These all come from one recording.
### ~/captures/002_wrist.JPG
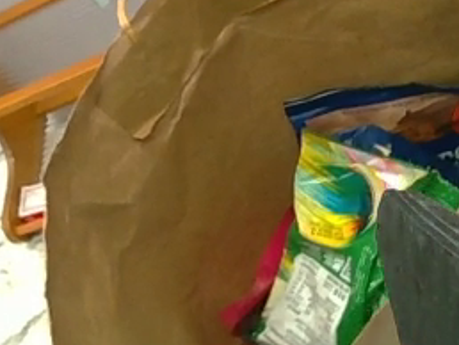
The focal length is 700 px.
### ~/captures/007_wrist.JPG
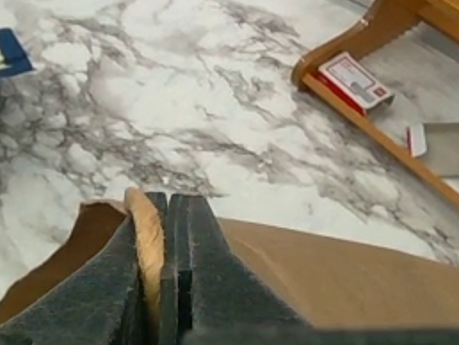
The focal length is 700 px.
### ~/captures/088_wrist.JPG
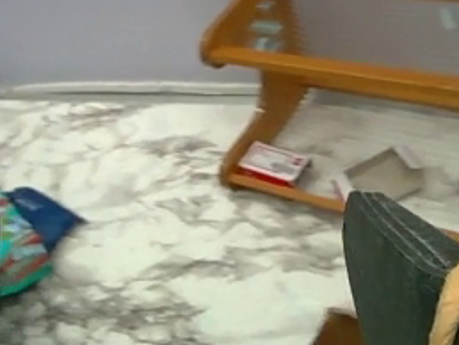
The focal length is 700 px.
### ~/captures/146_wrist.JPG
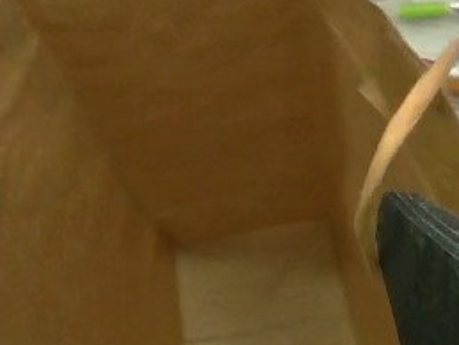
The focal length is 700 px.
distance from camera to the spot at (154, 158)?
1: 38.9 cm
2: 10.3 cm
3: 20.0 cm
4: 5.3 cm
1: 38.9 cm

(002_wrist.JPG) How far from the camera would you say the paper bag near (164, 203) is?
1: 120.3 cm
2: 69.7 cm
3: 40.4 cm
3: 40.4 cm

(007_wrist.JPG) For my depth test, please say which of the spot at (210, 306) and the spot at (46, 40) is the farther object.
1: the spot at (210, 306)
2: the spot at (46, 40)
2: the spot at (46, 40)

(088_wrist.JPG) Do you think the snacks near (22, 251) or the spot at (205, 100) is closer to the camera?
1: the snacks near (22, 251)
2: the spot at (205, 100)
1: the snacks near (22, 251)

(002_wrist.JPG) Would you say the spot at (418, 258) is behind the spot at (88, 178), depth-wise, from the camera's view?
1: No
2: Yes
1: No

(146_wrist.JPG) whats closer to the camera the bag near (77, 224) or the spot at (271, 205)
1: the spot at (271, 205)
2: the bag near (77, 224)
2: the bag near (77, 224)

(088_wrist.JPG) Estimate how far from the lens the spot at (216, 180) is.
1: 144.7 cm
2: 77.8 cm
2: 77.8 cm

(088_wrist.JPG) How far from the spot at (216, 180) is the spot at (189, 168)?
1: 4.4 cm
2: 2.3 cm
1: 4.4 cm

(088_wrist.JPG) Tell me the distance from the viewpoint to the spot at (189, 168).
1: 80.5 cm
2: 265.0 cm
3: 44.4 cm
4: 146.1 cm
1: 80.5 cm

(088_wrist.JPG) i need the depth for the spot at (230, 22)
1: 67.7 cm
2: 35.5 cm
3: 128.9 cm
1: 67.7 cm

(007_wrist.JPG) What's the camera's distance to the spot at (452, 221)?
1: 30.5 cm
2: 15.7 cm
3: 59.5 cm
3: 59.5 cm

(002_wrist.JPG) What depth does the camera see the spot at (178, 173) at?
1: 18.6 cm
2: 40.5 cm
2: 40.5 cm

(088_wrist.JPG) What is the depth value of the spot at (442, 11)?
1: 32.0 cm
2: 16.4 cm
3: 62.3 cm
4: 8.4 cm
3: 62.3 cm

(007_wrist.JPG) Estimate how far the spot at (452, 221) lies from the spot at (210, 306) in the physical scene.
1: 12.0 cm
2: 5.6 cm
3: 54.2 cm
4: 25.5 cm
3: 54.2 cm

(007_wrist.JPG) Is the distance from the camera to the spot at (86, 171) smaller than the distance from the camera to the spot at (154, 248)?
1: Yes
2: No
2: No

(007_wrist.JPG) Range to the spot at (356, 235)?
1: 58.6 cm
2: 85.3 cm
1: 58.6 cm

